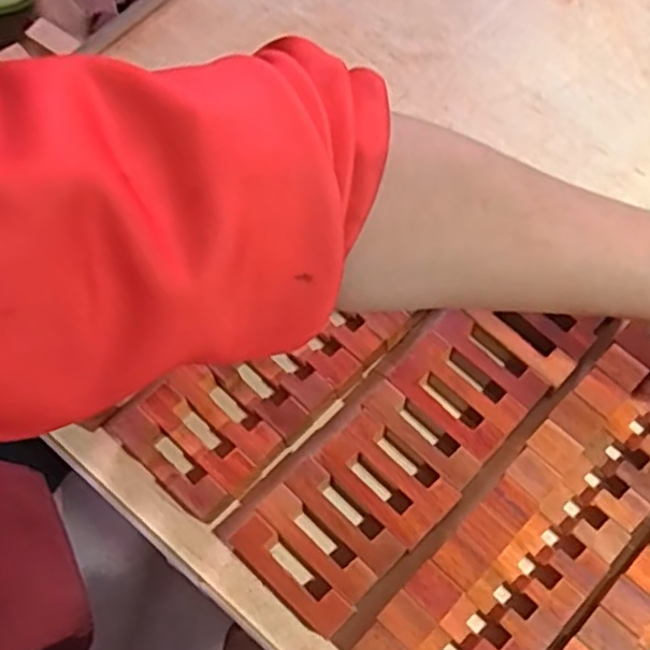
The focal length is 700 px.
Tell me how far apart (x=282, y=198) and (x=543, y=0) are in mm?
436

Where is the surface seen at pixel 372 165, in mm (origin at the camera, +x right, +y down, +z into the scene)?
(18, -56, 263)

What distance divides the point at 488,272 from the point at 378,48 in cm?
34.2

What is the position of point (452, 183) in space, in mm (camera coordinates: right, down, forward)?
(50, -53, 275)

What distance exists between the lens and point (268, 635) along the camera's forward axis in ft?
1.283

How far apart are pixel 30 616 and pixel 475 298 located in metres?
0.422

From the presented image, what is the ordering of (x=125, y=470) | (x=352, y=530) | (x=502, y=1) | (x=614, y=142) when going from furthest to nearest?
(x=502, y=1), (x=614, y=142), (x=125, y=470), (x=352, y=530)

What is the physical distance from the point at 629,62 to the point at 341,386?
345mm

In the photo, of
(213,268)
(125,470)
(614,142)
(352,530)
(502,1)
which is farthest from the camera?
(502,1)

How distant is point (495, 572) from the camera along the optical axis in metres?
0.385

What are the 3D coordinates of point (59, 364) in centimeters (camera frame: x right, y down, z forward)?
(-8.6, 1.5, 24.0)

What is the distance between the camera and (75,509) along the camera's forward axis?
3.451ft

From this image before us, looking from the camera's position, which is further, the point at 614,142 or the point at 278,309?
the point at 614,142

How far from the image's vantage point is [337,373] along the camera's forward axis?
43.6 centimetres

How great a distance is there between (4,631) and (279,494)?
0.255 meters

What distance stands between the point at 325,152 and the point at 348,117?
0.067ft

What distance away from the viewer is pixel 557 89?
54.4 cm

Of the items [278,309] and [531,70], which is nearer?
[278,309]

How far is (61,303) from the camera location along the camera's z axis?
0.216 m

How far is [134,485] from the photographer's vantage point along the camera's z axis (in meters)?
0.440

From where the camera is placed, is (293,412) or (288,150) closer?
(288,150)

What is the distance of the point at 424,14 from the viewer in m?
0.581

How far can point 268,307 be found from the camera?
0.269 metres
